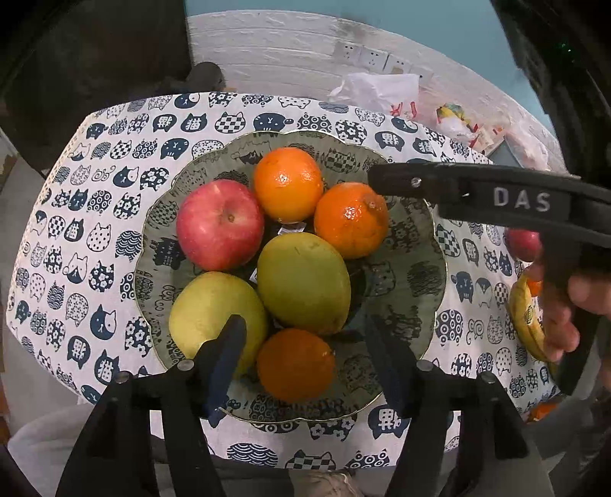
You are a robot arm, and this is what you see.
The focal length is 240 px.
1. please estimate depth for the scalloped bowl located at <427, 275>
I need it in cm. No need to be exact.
Estimated at 18 centimetres.
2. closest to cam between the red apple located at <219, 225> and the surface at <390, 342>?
That would be the surface at <390, 342>.
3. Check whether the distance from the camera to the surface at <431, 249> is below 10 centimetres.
no
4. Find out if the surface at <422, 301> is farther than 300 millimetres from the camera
no
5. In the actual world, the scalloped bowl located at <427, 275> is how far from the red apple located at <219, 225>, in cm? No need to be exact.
roughly 17 centimetres
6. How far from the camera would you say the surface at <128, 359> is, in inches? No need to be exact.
Close to 6 inches.
